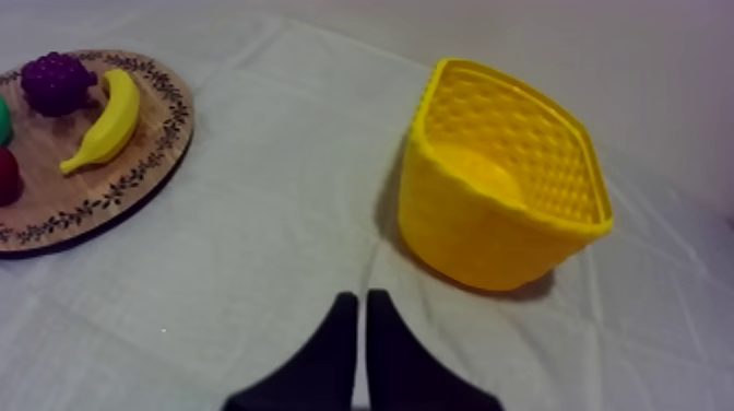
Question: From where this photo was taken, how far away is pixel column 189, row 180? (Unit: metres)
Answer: Depth: 0.336 m.

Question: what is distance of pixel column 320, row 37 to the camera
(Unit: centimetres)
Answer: About 58.4 cm from the camera.

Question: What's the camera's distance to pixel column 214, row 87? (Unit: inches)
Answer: Close to 17.1 in.

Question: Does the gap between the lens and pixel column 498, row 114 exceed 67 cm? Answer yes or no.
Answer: no

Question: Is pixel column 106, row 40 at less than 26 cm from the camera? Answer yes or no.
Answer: no

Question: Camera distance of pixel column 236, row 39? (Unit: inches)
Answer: 20.3 in from the camera.

